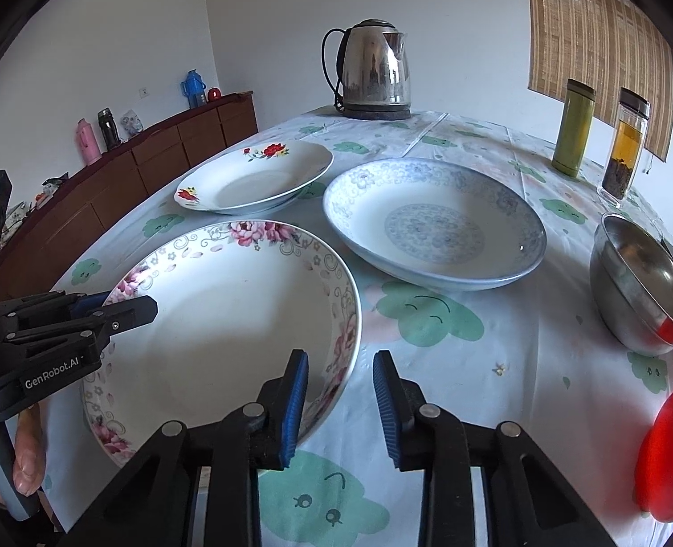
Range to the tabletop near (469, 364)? 0.130 m
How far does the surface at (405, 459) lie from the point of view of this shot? 0.056 m
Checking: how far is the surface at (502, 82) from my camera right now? 1.113 m
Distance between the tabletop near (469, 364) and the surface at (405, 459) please 0.091 m
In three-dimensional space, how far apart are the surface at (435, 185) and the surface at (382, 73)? 0.404 m
